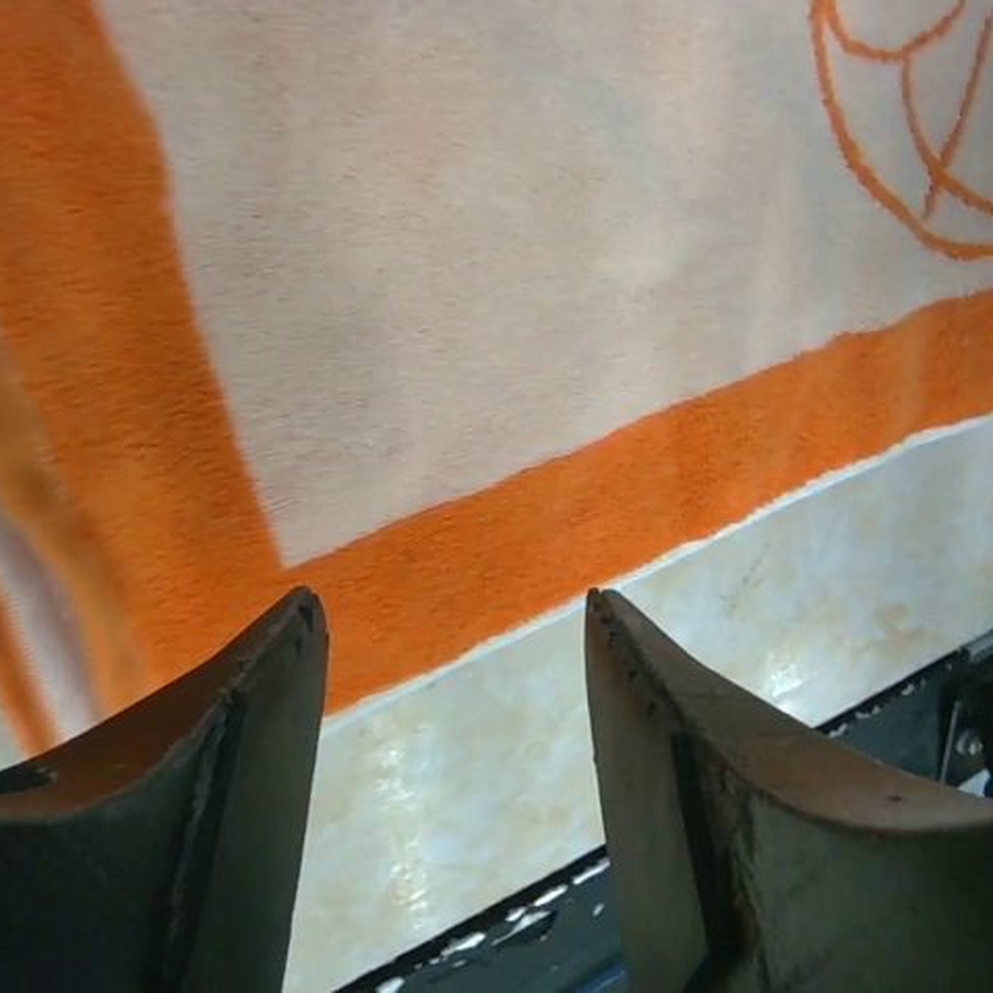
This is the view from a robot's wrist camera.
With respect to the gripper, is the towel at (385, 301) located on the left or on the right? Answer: left
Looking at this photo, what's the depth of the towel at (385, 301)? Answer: 21.3 centimetres
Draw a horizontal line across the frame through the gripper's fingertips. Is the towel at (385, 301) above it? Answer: yes
